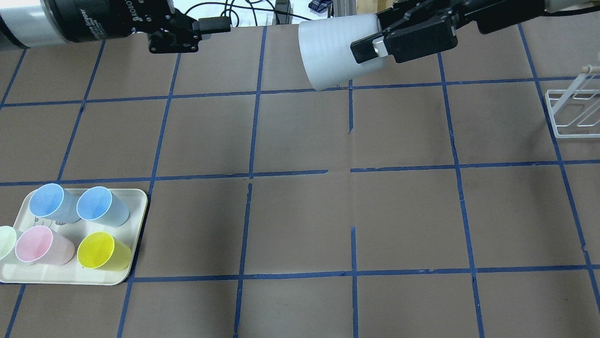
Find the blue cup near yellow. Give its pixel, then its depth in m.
(96, 203), 0.838 m
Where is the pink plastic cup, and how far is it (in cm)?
(36, 243), 80.4 cm
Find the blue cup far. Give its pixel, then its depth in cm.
(48, 201), 84.3 cm
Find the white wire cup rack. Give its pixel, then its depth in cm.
(596, 107), 89.3 cm
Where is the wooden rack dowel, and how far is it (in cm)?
(586, 69), 76.0 cm
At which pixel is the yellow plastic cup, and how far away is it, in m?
(98, 250), 0.800 m
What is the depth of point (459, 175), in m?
0.865
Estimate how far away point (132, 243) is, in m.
0.834
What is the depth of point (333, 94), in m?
0.979
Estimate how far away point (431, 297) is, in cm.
75.8
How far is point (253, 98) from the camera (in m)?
0.986
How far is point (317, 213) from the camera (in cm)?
84.2
